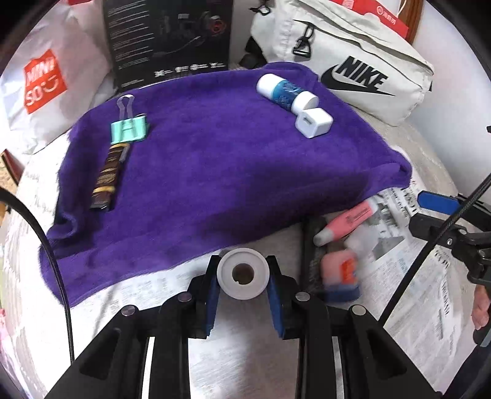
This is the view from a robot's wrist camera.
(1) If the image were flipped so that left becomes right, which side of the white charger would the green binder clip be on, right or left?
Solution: Right.
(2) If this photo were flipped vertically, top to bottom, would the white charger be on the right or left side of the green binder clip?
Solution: Right.
